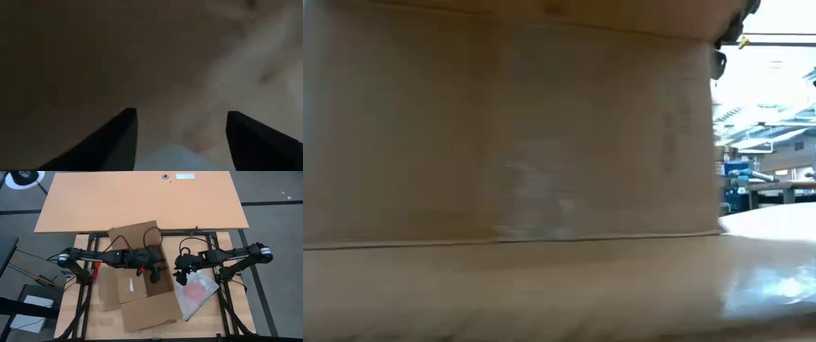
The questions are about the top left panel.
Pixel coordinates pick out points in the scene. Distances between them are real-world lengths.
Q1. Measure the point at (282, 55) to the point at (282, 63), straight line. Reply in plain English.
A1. From the point at (282, 55) to the point at (282, 63) it is 1.0 cm.

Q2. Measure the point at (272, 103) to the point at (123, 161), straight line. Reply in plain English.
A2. From the point at (272, 103) to the point at (123, 161) it is 23.9 cm.

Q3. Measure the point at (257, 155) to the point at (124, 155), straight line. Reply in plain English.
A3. From the point at (257, 155) to the point at (124, 155) it is 4.1 cm.

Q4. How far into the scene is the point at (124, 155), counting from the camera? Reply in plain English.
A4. The range from the camera to the point at (124, 155) is 8.1 cm.

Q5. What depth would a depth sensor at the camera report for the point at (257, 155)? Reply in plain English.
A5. The distance from the camera to the point at (257, 155) is 7.8 cm.

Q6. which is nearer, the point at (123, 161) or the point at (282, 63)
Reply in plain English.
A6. Comparing how far the point at (123, 161) and the point at (282, 63) are from the camera, the nearer is the point at (123, 161).

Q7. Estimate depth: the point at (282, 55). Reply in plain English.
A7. The point at (282, 55) lies at roughly 28.0 cm from the camera.

